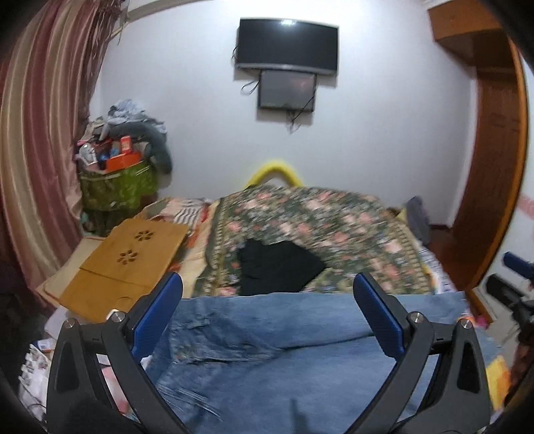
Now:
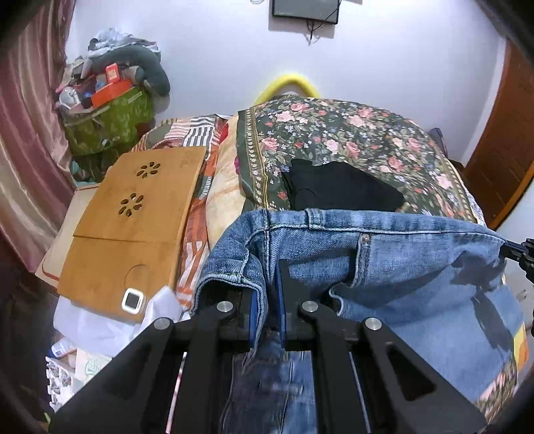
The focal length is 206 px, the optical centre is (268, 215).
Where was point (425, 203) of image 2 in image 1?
[351, 267]
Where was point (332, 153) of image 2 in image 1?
[285, 233]
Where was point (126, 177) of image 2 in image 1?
[126, 237]
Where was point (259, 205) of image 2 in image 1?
[214, 270]
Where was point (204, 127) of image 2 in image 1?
[193, 208]
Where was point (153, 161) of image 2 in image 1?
[148, 229]
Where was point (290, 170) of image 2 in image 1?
[245, 247]
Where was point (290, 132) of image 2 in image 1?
[252, 217]
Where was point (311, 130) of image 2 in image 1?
[270, 215]
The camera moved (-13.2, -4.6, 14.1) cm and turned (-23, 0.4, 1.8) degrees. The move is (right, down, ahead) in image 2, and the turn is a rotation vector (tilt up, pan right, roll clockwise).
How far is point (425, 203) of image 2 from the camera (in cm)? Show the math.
Same point in image 1: (351, 267)
Lens distortion: too large to triangulate
Depth by eye ≈ 35.0 cm
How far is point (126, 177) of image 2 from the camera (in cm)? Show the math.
Same point in image 1: (126, 237)
Lens distortion: too large to triangulate
Depth by eye ≈ 49.3 cm
